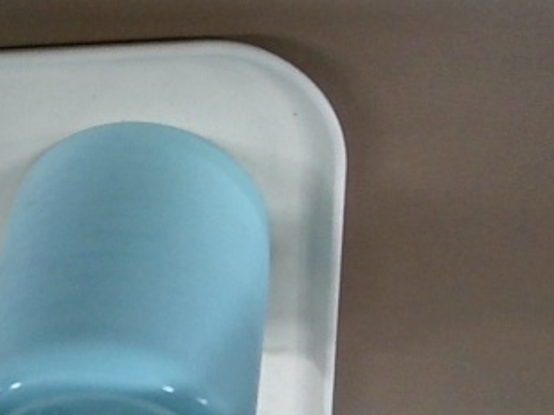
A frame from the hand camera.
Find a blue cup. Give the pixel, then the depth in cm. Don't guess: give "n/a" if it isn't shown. [119, 345], 12 cm
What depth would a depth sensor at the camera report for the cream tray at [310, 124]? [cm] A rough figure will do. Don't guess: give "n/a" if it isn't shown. 19 cm
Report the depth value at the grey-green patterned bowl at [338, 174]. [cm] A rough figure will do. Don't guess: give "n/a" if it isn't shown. n/a
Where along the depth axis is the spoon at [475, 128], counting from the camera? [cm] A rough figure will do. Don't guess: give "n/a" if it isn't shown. n/a
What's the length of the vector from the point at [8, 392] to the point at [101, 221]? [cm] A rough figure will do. 5 cm
